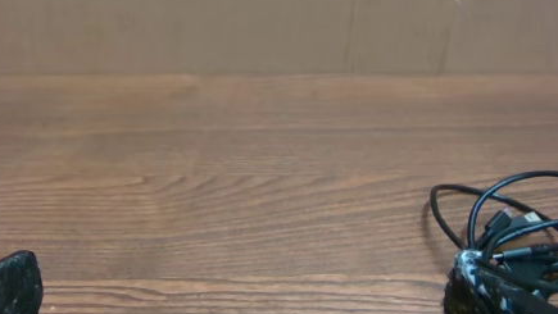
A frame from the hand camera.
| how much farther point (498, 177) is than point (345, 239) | 0.080 m |
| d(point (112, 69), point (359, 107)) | 0.362 m |
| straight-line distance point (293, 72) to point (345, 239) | 0.339 m |
